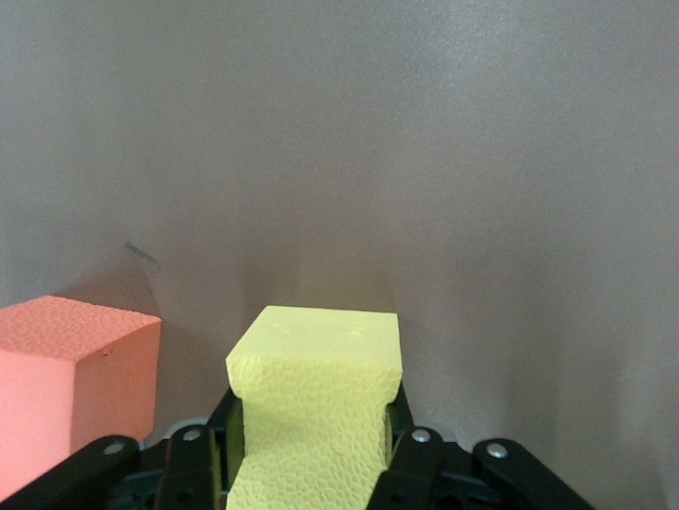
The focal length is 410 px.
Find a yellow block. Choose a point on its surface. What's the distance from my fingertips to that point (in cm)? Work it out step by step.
Where the fingertips would meet: pixel (317, 415), depth ≈ 16.4 cm
Yellow block: pixel (314, 374), depth ≈ 13.4 cm
Forward = object depth − fingertip depth = 13.4 − 16.4 = -3.0 cm
Right of the fingertips ≈ 0.1 cm
Down from the fingertips ≈ -2.5 cm
Distance = √(forward² + right² + down²) = √((-3.0)² + 0.1² + (-2.5)²) = 3.9 cm
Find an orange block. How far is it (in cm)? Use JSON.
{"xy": [79, 361], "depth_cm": 14.5}
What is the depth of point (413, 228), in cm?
18.4
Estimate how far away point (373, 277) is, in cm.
18.8
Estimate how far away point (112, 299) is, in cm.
20.1
